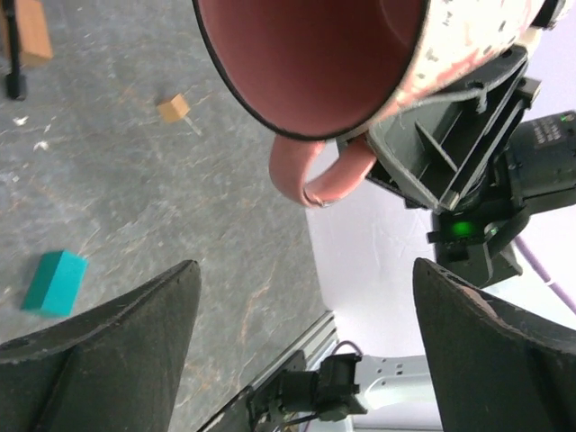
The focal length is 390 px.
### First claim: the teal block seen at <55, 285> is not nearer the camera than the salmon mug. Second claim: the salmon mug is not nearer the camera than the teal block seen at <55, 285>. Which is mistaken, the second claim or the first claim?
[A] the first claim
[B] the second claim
B

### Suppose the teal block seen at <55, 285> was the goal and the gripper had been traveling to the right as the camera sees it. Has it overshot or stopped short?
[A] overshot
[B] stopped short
A

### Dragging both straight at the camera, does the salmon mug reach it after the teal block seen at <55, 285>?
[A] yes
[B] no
B

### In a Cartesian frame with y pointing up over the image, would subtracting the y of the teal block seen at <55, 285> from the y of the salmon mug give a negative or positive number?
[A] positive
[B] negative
A

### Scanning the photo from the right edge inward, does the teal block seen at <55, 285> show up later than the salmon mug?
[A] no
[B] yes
B

